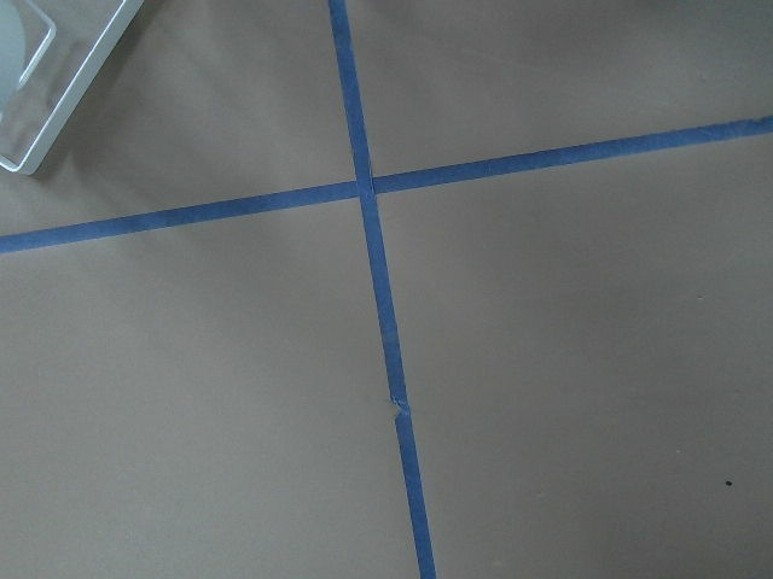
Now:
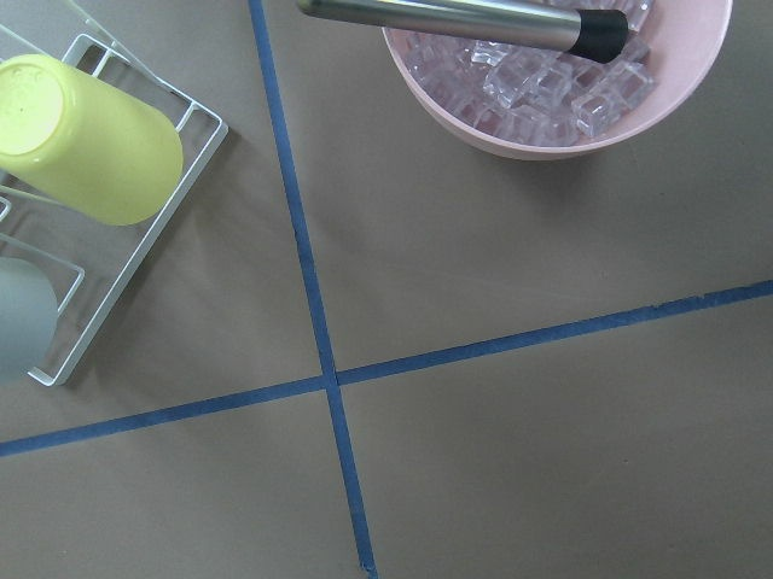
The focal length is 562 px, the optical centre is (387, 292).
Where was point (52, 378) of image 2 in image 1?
[16, 164]
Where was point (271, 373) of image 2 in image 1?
[293, 174]
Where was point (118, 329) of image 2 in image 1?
[101, 109]
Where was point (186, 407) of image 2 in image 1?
[188, 210]
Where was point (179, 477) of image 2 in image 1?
[179, 293]
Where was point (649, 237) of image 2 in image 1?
[759, 34]
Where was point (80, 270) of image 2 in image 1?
[51, 25]
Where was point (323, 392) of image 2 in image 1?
[355, 201]
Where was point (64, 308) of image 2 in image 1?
[28, 76]
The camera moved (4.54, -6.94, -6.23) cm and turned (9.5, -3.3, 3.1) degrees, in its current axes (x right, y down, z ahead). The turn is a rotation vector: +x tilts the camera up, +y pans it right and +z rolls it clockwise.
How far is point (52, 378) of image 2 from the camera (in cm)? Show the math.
Match in image 1: (16, 164)
Lens distortion: small
With the camera's turn undone = (16, 164) rotated by (-9.5, 3.3, -3.1) degrees = (64, 280)
Disparity in y = 280 − 378 = -98 px
Pixels from centre = 280 − 292 = -12 px
Depth = (focal length × move down − pixels from centre × move ahead) / disparity = (562 × (-6.94) − (-12) × (-6.23)) / (-98) = (-3900.28 − 74.76) / (-98) = -3975.04 / (-98) = 40.6 cm
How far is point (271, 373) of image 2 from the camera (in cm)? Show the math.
Match in image 1: (293, 174)
Lens distortion: small
With the camera's turn undone = (293, 174) rotated by (-9.5, 3.3, -3.1) degrees = (324, 274)
Disparity in y = 274 − 373 = -99 px
Pixels from centre = 274 − 292 = -18 px
Depth = (focal length × move down − pixels from centre × move ahead) / disparity = (562 × (-6.94) − (-18) × (-6.23)) / (-99) = (-3900.28 − 112.14) / (-99) = -4012.42 / (-99) = 40.5 cm
